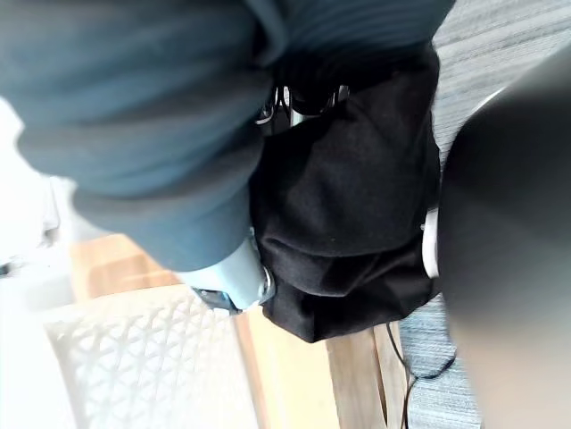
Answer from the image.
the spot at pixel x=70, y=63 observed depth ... 3.8 centimetres
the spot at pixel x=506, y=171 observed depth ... 6.9 centimetres
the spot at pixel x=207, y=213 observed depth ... 6.3 centimetres
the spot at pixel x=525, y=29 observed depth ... 46.5 centimetres
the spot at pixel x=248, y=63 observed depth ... 5.2 centimetres
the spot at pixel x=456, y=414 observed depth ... 58.0 centimetres
